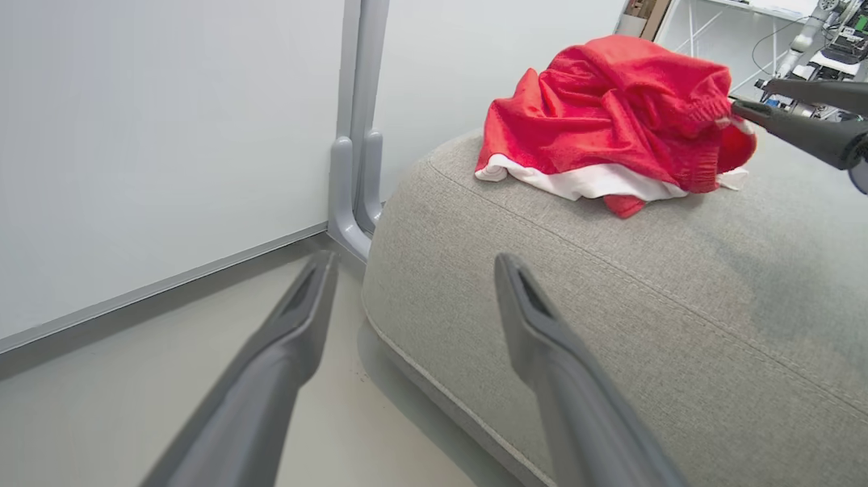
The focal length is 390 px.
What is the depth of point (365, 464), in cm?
47.8
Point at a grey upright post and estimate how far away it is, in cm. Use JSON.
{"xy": [359, 127], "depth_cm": 65.6}
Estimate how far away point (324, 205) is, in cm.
69.3
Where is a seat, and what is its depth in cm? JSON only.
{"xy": [694, 330], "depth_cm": 26.7}
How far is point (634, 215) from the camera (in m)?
0.323
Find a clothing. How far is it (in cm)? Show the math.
Location: (606, 118)
Endpoints: (511, 96), (748, 160)
Apparent size = √((748 − 511)² + (160 − 96)²) = 245 px
Real size ≈ 21.1 cm
Distance = focal length × real size ÷ apparent size = 390 × 21.1 ÷ 245 = 33.6 cm
